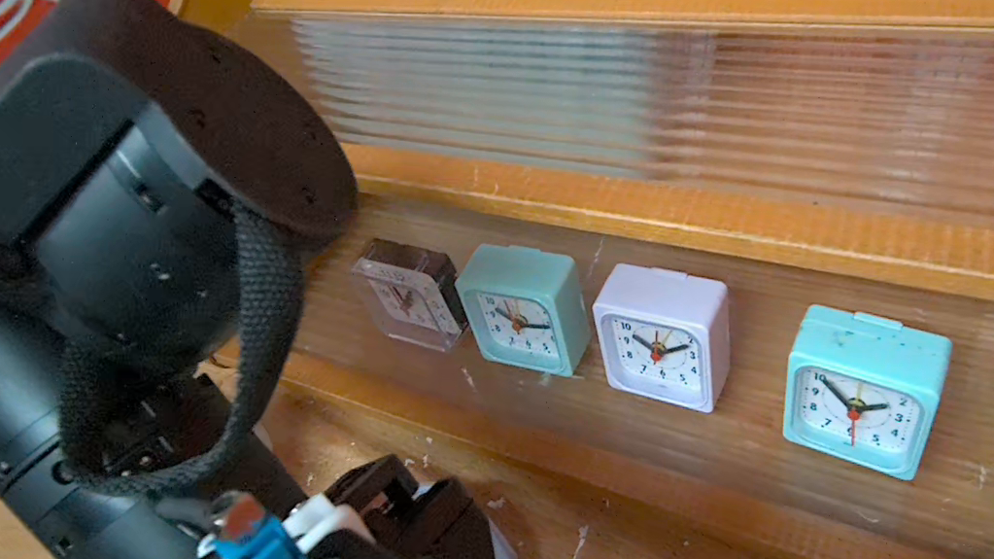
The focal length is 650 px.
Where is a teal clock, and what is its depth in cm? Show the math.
Position in the image: (869, 366)
Edge pixels: (840, 457), (883, 318)
Apparent size = sqrt((883 - 840)**2 + (457 - 318)**2) = 145 px
Physical size ~ 6.3 cm
Distance from the camera = focal length * physical size / apparent size = 650 * 6.3 / 145 = 28.2 cm
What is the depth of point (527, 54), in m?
0.322
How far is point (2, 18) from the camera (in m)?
0.608
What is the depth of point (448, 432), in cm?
36.4
